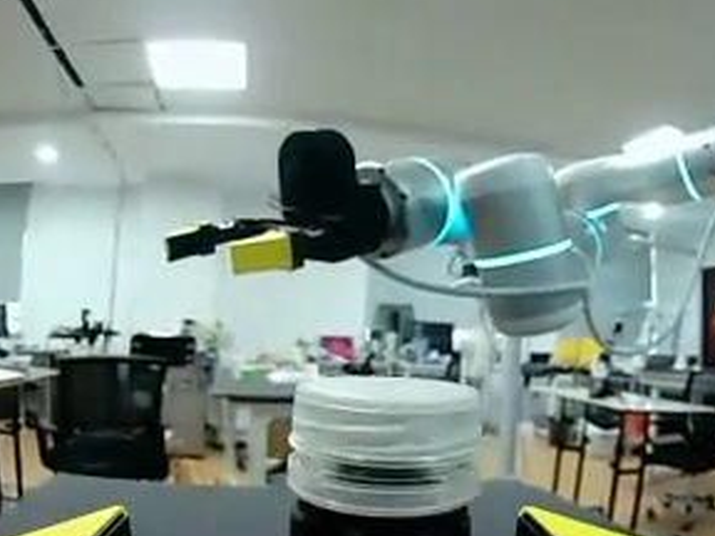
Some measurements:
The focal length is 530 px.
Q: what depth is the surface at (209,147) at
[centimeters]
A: 317.0
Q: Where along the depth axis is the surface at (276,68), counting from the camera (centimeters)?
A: 246.6
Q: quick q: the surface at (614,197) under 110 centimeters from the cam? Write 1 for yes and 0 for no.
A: 1
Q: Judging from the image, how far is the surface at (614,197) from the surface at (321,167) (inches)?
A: 20.4
